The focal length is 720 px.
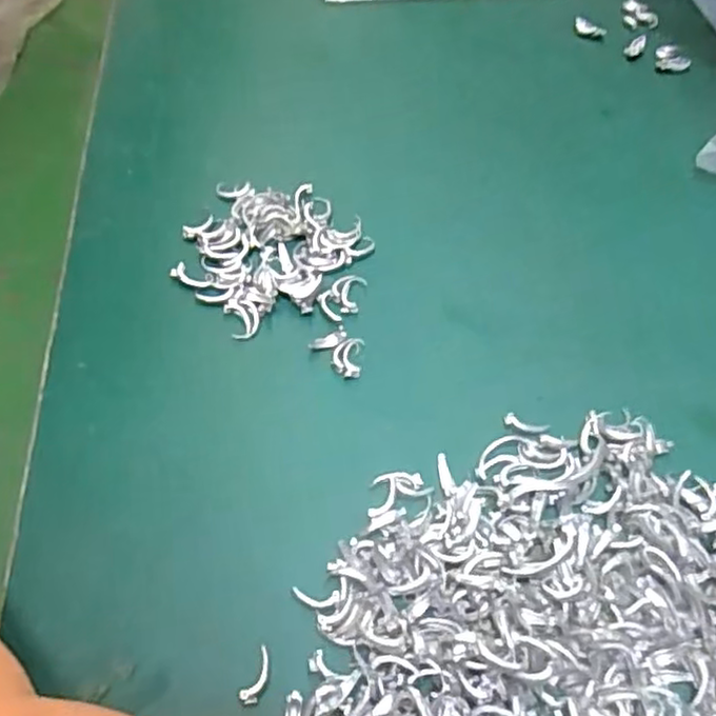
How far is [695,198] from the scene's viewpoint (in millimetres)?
426

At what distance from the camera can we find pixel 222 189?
39.7cm

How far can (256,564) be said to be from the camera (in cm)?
29.8

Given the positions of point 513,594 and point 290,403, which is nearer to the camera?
point 513,594

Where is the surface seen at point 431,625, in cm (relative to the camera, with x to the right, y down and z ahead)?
(2.8, 10.2, 28.6)

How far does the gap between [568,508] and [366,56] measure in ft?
1.036

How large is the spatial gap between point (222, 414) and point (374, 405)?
0.229 feet

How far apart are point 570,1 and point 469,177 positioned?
0.205m

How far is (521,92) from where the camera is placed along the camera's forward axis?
46.2cm

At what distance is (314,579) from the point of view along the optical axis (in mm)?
294

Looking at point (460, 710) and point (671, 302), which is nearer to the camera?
point (460, 710)

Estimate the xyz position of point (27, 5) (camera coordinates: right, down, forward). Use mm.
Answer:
(-761, -812, 1589)

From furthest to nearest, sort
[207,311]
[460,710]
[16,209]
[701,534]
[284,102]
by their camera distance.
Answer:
[16,209] → [284,102] → [207,311] → [701,534] → [460,710]

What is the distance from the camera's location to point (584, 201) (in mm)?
420

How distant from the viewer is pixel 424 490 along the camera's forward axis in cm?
31.7

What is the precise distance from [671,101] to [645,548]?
312 millimetres

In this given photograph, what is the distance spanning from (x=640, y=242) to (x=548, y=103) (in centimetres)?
11.6

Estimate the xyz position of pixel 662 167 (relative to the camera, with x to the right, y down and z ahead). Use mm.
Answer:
(185, -116, 438)

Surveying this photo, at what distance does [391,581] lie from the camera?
294mm

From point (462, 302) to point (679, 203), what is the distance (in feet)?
0.509

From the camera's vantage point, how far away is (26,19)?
5.243 feet

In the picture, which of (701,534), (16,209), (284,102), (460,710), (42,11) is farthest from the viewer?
(42,11)

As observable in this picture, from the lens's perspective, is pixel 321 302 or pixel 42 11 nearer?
pixel 321 302
